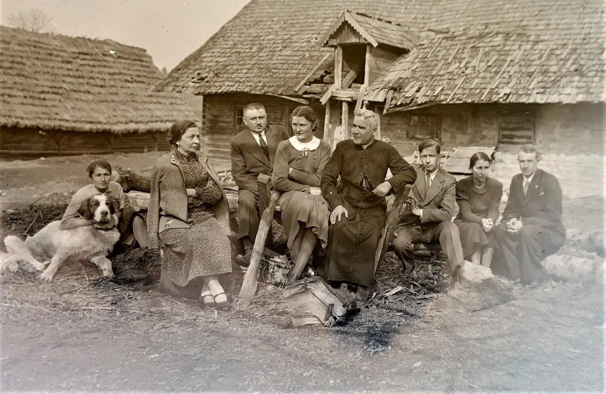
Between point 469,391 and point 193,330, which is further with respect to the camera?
point 193,330

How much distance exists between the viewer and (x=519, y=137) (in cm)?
1189

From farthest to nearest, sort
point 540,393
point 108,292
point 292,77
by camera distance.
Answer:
point 292,77 → point 108,292 → point 540,393

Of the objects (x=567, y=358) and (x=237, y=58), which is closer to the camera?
(x=567, y=358)

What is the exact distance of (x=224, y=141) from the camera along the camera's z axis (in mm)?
15594

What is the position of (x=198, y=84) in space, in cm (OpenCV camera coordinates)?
(-287, -310, 1465)

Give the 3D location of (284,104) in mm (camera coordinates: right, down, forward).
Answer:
(-522, -2549, 14734)

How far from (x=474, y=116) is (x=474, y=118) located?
1.9 inches

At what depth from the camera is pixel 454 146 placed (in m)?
12.6

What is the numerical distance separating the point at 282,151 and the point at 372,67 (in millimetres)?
8646

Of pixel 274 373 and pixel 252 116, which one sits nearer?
pixel 274 373

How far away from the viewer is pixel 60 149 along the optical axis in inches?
666

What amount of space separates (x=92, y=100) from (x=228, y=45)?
526 centimetres

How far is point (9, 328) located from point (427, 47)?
1157cm

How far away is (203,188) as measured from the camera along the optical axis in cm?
507

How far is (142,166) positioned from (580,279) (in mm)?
14138

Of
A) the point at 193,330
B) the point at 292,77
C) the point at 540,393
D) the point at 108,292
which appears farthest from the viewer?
the point at 292,77

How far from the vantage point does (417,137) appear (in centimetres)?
1314

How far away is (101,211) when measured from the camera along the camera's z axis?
5.38 meters

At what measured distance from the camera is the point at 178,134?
16.2 feet

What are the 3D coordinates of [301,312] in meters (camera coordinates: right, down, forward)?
(-0.01, 0.96, 4.42)

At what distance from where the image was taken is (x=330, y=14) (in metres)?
15.6

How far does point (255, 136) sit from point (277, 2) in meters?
12.5
